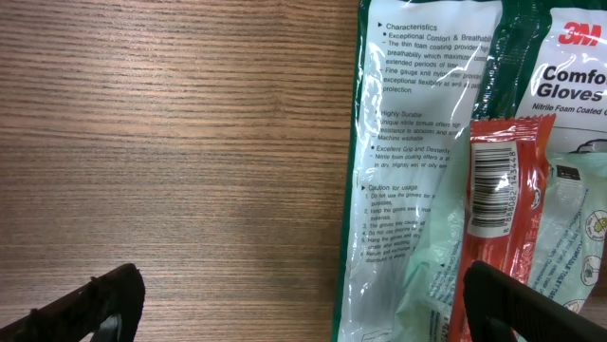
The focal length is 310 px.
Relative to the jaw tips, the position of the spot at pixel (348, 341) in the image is lower.
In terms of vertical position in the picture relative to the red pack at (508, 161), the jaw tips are further down.
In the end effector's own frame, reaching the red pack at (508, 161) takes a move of 0.067 m to the right, 0.032 m up and 0.019 m forward.
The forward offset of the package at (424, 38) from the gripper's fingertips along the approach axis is 0.064 m.
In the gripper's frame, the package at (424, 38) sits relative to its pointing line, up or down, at 0.066 m up.
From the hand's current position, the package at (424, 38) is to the right.
